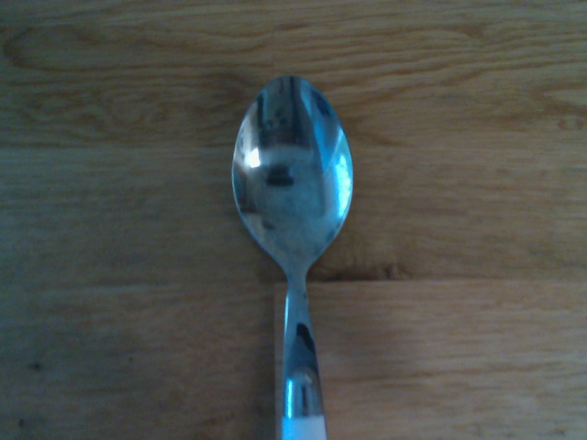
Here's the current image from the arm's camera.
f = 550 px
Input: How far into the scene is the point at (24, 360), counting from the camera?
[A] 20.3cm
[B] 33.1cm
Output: A
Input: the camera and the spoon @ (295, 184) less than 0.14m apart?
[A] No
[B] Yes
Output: A
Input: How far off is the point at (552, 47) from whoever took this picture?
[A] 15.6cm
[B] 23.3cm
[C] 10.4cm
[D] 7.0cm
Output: B
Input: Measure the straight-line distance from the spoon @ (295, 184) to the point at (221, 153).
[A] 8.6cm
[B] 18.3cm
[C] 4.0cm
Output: C
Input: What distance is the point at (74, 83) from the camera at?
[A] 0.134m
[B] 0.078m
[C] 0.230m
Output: C
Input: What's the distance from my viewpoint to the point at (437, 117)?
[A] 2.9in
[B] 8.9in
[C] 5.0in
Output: B
